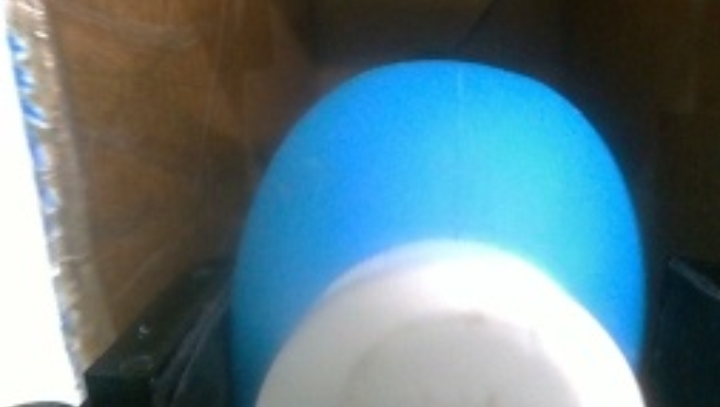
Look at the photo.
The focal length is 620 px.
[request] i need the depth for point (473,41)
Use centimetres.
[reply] 22.3 cm
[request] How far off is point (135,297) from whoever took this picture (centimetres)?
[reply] 7.8 cm
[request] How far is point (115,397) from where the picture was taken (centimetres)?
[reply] 6.4 cm
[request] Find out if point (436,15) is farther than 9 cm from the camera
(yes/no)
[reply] yes
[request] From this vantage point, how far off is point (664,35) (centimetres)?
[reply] 13.3 cm
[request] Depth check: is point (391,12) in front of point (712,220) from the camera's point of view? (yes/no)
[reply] no
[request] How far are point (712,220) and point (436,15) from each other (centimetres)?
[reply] 14.7 cm
